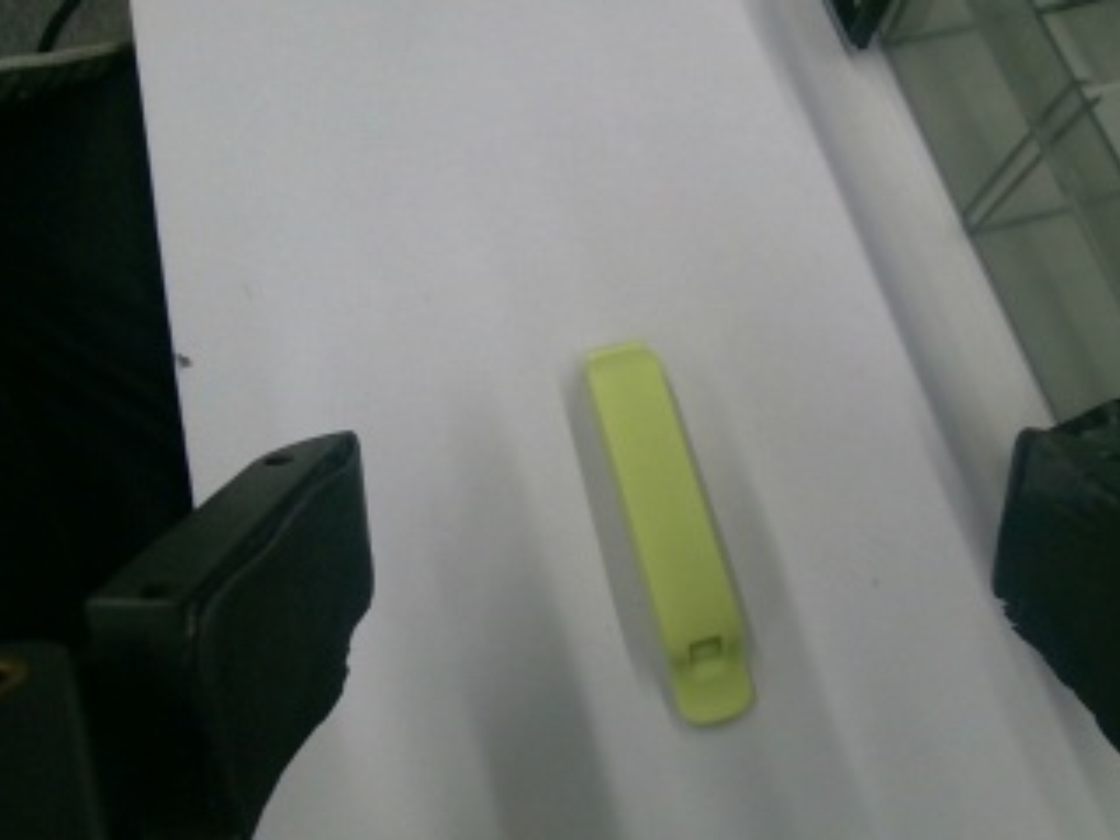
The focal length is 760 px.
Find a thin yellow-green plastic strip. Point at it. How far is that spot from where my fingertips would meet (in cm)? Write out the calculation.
Where the fingertips would meet: pixel (675, 464), depth ≈ 11.2 cm
Thin yellow-green plastic strip: pixel (701, 624), depth ≈ 12.8 cm
Ahead = object depth − fingertip depth = 12.8 − 11.2 = 1.6 cm
Right of the fingertips ≈ 0.6 cm
Down from the fingertips ≈ 2.8 cm
Distance = √(ahead² + right² + down²) = √(1.6² + 0.6² + 2.8²) = 3.3 cm
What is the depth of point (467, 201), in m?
0.157
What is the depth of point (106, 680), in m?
0.060
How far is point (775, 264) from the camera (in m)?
0.154
